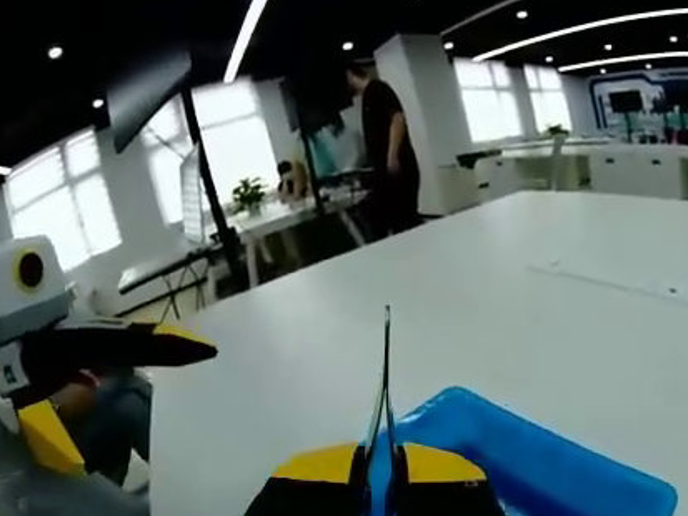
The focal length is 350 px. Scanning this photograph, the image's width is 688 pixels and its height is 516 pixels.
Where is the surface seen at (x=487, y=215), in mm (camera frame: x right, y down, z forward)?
(369, -113, 856)

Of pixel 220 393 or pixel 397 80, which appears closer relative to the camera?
pixel 220 393

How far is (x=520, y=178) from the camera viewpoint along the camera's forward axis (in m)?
2.592

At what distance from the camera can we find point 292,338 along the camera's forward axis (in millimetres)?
474

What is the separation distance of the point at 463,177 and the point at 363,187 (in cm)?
178.2

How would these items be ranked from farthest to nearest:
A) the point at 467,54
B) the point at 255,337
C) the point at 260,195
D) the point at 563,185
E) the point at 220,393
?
the point at 467,54 → the point at 260,195 → the point at 563,185 → the point at 255,337 → the point at 220,393

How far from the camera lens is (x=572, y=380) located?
242mm

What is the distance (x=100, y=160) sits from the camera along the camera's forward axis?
329.9 centimetres

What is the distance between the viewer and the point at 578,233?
562mm

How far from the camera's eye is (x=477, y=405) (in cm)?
19.4

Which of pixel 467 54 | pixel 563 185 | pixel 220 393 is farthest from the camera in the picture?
pixel 467 54

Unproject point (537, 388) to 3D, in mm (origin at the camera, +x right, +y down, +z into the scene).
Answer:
(162, 110, 250)

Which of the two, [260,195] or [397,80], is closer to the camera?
[260,195]

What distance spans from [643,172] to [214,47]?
13.153 feet

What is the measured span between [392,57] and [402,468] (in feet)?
13.838

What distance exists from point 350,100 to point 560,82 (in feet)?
19.426

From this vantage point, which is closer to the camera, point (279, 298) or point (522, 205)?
point (279, 298)

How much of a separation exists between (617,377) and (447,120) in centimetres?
399.8

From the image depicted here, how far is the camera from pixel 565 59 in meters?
4.565

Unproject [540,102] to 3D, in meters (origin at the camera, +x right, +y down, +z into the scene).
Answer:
(3.366, -2.801, 5.046)

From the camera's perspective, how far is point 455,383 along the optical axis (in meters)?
0.293

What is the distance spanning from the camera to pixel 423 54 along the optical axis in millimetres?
3452

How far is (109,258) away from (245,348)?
399.8 cm
